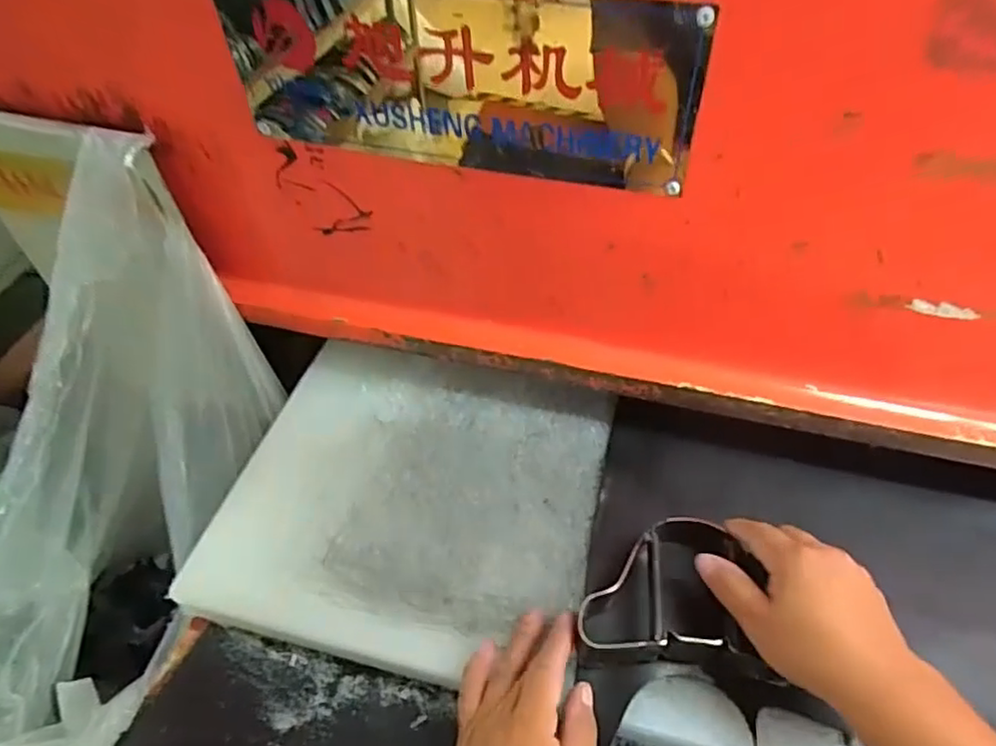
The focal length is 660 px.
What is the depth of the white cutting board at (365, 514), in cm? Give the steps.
Opposite edges: (232, 486), (583, 586)
Actual size ≈ 28.2 cm
Size in pixels = √((583 − 232)² + (586 − 486)²) = 365 px
Distance = focal length × actual size / size in pixels = 660 × 28.2 / 365 = 51.0 cm
